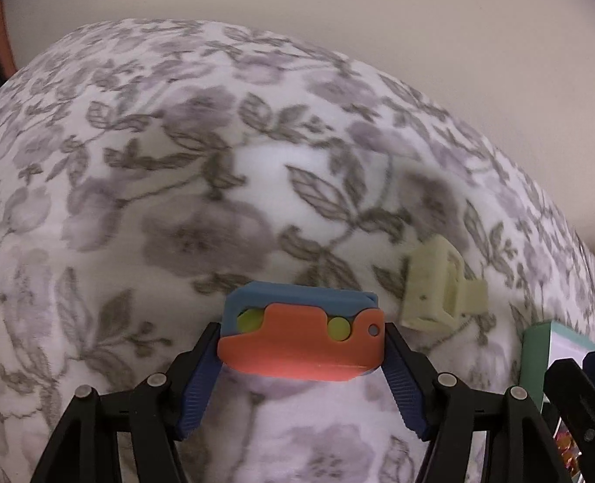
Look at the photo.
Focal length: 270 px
What's the straight distance from the floral blanket at (x=170, y=221) over to point (x=234, y=174)?
Answer: Roughly 52 mm
Nearer to camera: the floral blanket at (x=170, y=221), or point (x=299, y=370)?
Answer: Point (x=299, y=370)
Give me the range from the camera to point (x=300, y=387).
Answer: Roughly 124 mm
I want to know how far point (x=82, y=271) is from the camera.
Answer: Roughly 122 mm
Let me know the depth of point (x=193, y=43).
Answer: Roughly 241 mm
Quick one: point (x=245, y=453) or point (x=234, y=174), which is farther out from the camera?
Answer: Point (x=234, y=174)
